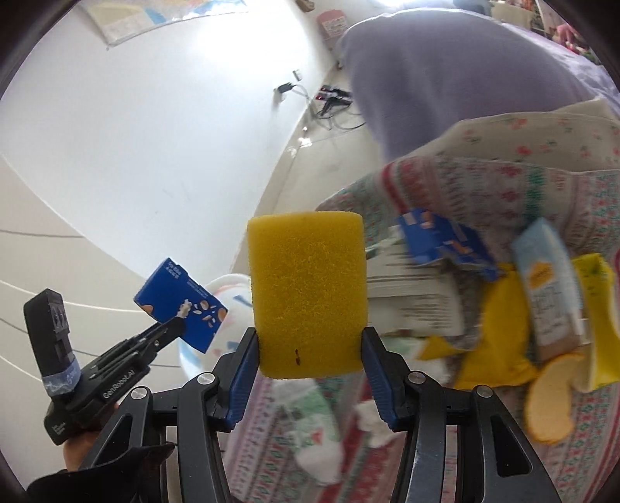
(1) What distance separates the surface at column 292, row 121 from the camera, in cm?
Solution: Approximately 113.3 cm.
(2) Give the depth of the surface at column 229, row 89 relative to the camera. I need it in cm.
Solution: Around 72.1 cm.
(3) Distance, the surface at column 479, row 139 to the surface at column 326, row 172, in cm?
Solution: They're about 94.1 cm apart.
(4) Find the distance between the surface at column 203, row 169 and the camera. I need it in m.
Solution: 0.663 m, roughly.
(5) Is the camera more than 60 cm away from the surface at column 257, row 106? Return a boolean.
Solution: true
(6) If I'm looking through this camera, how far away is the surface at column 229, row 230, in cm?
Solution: About 77.5 cm.
